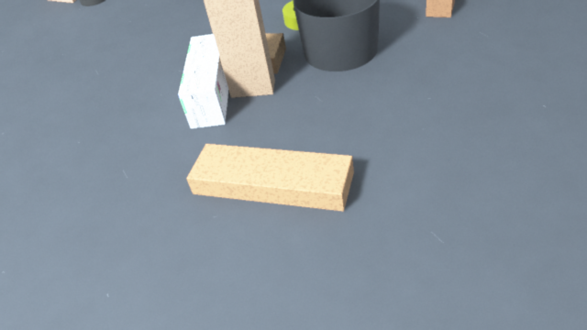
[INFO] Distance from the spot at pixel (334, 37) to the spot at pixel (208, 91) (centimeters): 16.7
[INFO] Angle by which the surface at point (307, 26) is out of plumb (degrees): 3
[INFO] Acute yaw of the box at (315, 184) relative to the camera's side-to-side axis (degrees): 15
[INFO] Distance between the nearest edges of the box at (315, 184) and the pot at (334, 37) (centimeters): 17.4
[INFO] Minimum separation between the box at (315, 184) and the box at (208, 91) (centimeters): 6.0
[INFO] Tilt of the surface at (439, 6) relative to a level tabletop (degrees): 90
